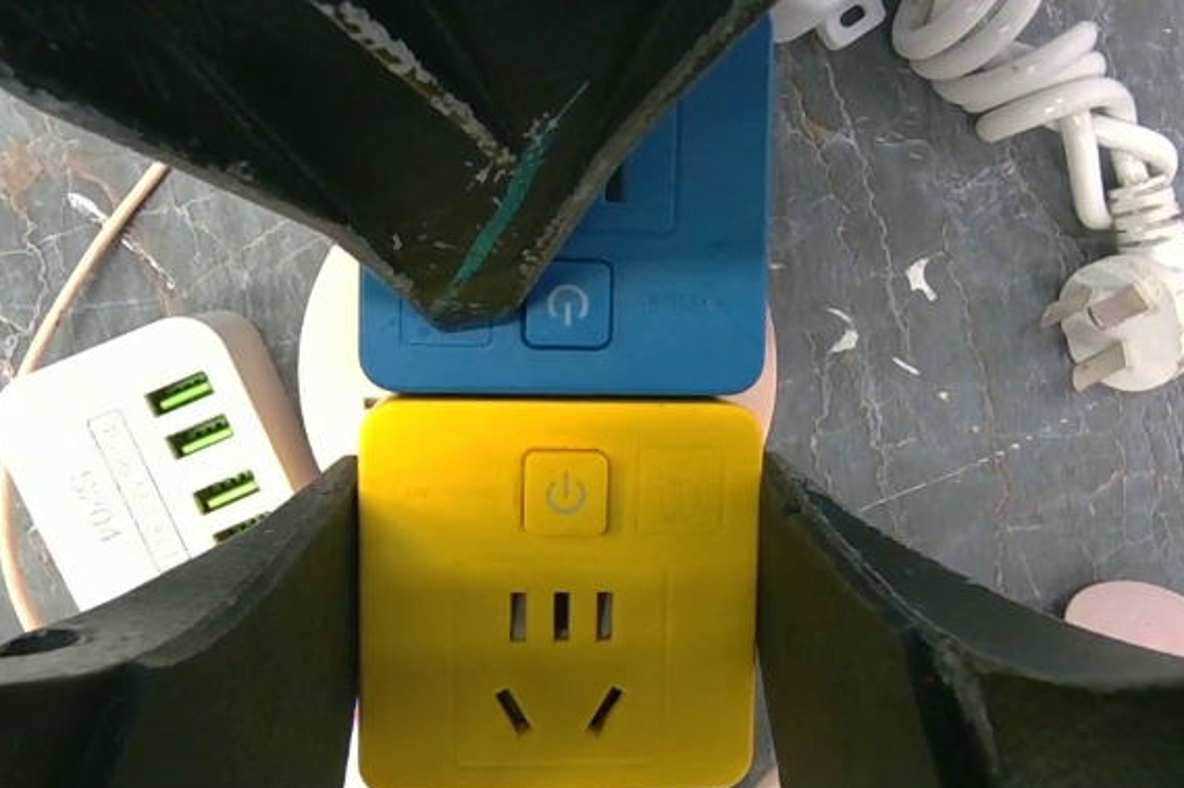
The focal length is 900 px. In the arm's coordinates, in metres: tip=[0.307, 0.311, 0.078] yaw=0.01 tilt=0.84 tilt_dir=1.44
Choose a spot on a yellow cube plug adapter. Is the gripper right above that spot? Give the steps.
Yellow cube plug adapter: pixel (558, 618)
Where the gripper would land: (562, 469)
Error right in the picture ~ -0.003 m
Error up in the picture ~ -0.019 m
Picture right, in the arm's axes = (cos(yaw), sin(yaw)) = (cos(0.01), sin(0.01)) = (1.000, 0.010)
Picture up, in the arm's axes = (-sin(yaw), cos(yaw)) = (-0.010, 1.000)
Move = error right * picture right + error up * picture up = -0.003 * (1.000, 0.010) + (-0.019) * (-0.010, 1.000) = (-0.003, -0.019) m
Target = tip + move = (0.307, 0.311) + (-0.003, -0.019) = (0.304, 0.292) m
Length of the move = sqrt((-0.003)**2 + (-0.019)**2) = 0.019 m
Lined up (within 0.02 m)? 0.019 < 0.02, so yes
